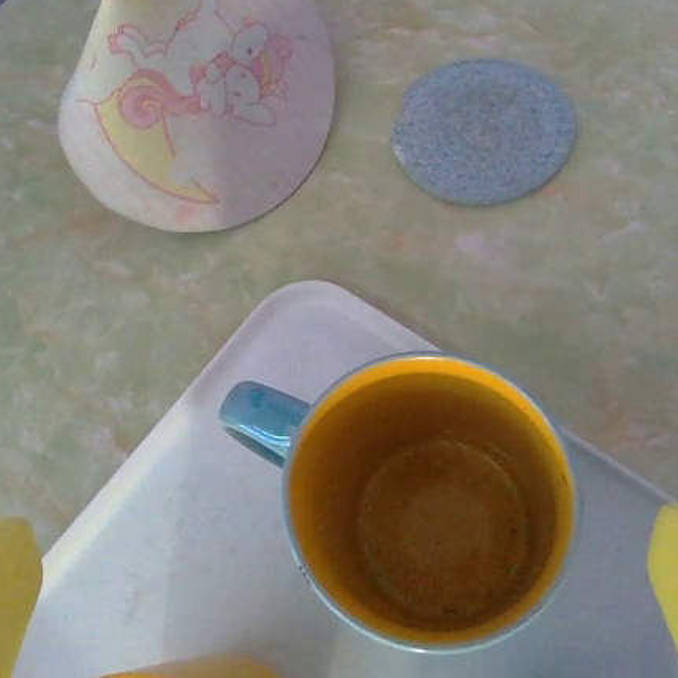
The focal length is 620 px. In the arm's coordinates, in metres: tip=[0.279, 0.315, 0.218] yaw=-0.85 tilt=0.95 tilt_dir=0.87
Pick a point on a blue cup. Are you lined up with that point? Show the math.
Blue cup: at (430, 497)
Spot straight below the gripper: (436, 599)
Gap right in the image ≈ 0.001 m
Gap up in the image ≈ 0.042 m
Image right, in the arm's axes = (cos(yaw), sin(yaw)) = (cos(-0.85), sin(-0.85)) = (0.660, -0.751)
Image up, in the arm's axes = (-sin(yaw), cos(yaw)) = (0.751, 0.660)
Move = gap right × image right + gap up × image up = 0.001 × (0.660, -0.751) + 0.042 × (0.751, 0.660) = (0.032, 0.027) m
Target = tip + move = (0.279, 0.315) + (0.032, 0.027) = (0.311, 0.342) m
Length of the move = √(0.032² + 0.027²) = 0.042 m
Lined up (within 0.02 m)? 0.042 ≥ 0.02, so no
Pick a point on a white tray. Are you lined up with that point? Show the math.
White tray: at (169, 552)
Spot straight below the gripper: (436, 599)
Gap right in the image ≈ -0.127 m
Gap up in the image ≈ 0.024 m
Image right, in the arm's axes = (cos(yaw), sin(yaw)) = (cos(-0.85), sin(-0.85)) = (0.660, -0.751)
Image up, in the arm's axes = (-sin(yaw), cos(yaw)) = (0.751, 0.660)
Move = gap right × image right + gap up × image up = -0.127 × (0.660, -0.751) + 0.024 × (0.751, 0.660) = (-0.066, 0.111) m
Target = tip + move = (0.279, 0.315) + (-0.066, 0.111) = (0.213, 0.426) m
Length of the move = √((-0.066)² + 0.111²) = 0.129 m
Lined up (within 0.02 m)? 0.129 ≥ 0.02, so no
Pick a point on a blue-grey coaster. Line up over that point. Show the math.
Blue-grey coaster: at (482, 130)
Spot straight below the gripper: (436, 599)
Gap right in the image ≈ 0.051 m
Gap up in the image ≈ 0.249 m
Image right, in the arm's axes = (cos(yaw), sin(yaw)) = (cos(-0.85), sin(-0.85)) = (0.660, -0.751)
Image up, in the arm's axes = (-sin(yaw), cos(yaw)) = (0.751, 0.660)
Move = gap right × image right + gap up × image up = 0.051 × (0.660, -0.751) + 0.249 × (0.751, 0.660) = (0.221, 0.126) m
Target = tip + move = (0.279, 0.315) + (0.221, 0.126) = (0.500, 0.441) m
Length of the move = √(0.221² + 0.126²) = 0.254 m
Already lined up (within 0.02 m)? 0.254 ≥ 0.02, so no
